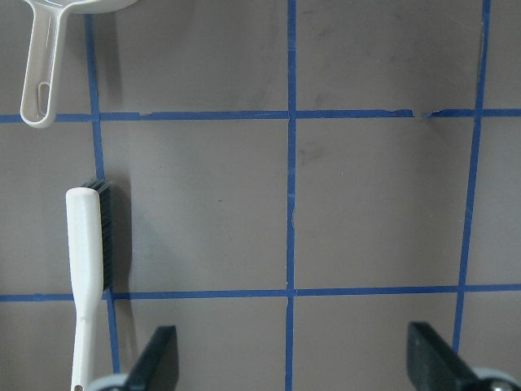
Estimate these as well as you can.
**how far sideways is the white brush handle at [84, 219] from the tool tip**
218 mm left

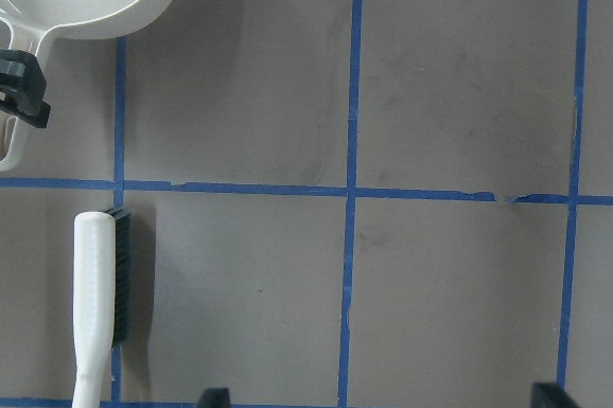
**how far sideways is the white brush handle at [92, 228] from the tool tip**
247 mm left

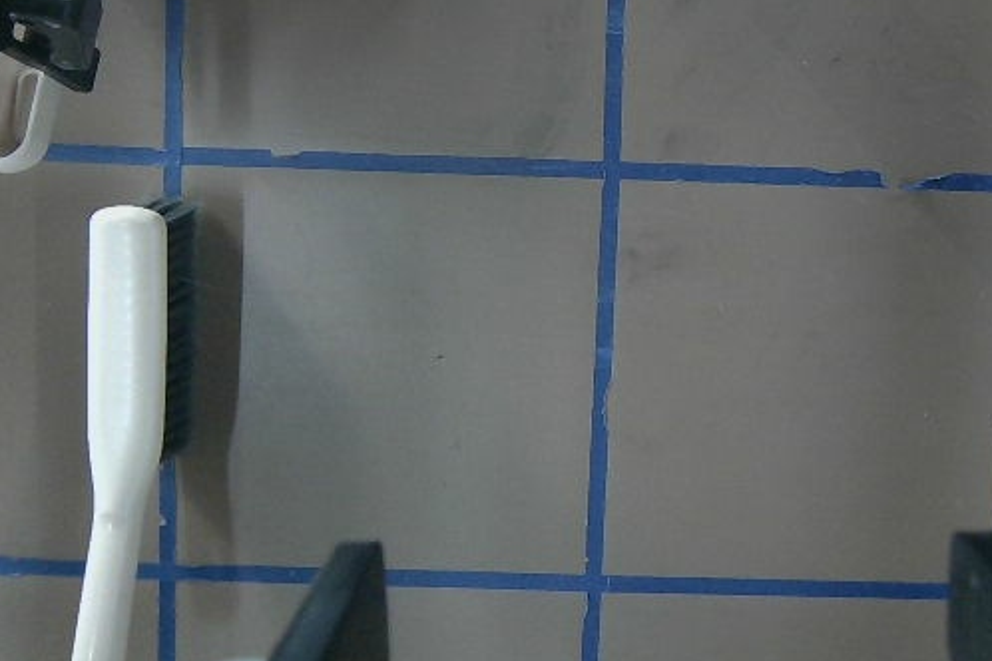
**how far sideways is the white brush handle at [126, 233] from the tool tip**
246 mm left

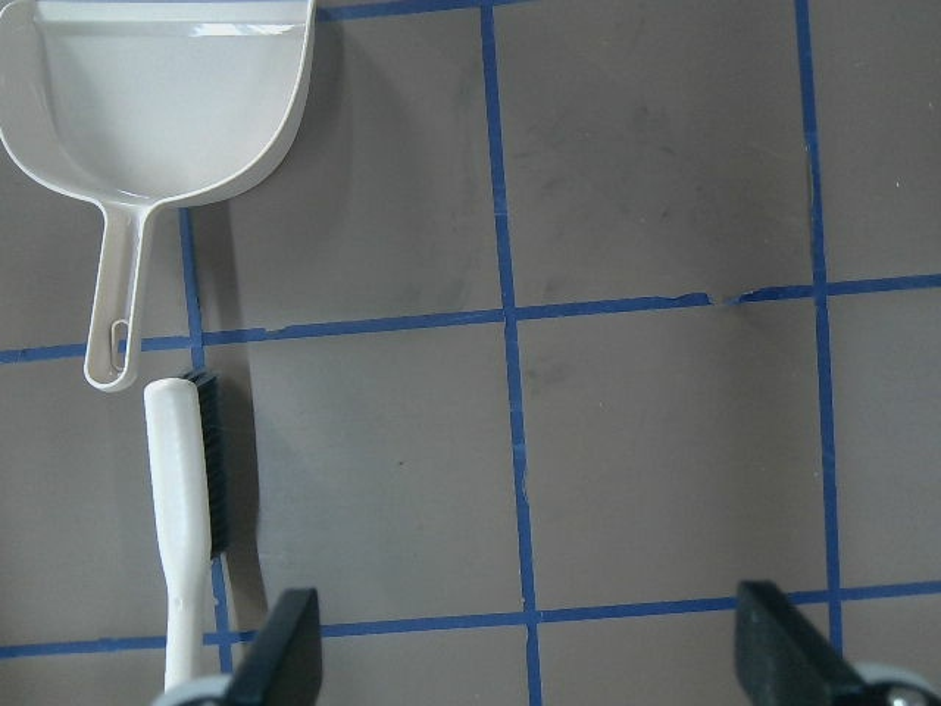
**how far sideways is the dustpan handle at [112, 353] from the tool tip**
262 mm left

